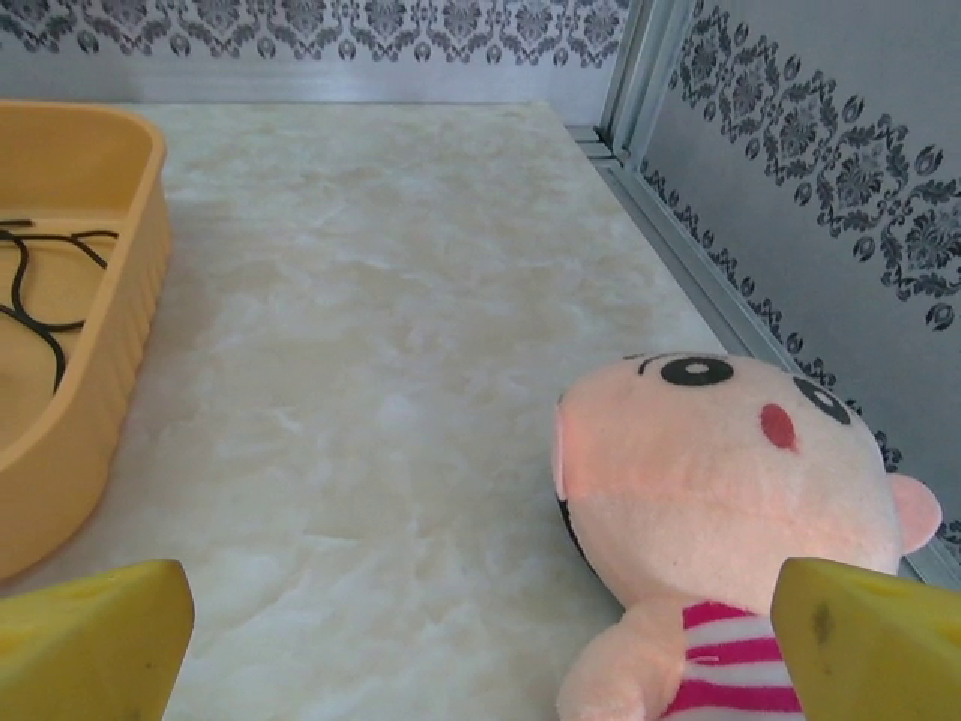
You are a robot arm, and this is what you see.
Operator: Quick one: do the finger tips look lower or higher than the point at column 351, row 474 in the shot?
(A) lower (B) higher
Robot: A
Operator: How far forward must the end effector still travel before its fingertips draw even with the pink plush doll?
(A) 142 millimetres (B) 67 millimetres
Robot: B
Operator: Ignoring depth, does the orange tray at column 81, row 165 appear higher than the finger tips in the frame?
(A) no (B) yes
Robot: B
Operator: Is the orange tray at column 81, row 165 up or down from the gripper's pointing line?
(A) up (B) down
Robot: A
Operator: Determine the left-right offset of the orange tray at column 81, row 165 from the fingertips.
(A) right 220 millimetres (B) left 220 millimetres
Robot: B
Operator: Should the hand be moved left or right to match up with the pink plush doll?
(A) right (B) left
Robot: A
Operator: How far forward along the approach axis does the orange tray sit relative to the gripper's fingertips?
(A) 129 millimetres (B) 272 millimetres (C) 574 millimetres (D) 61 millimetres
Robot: B
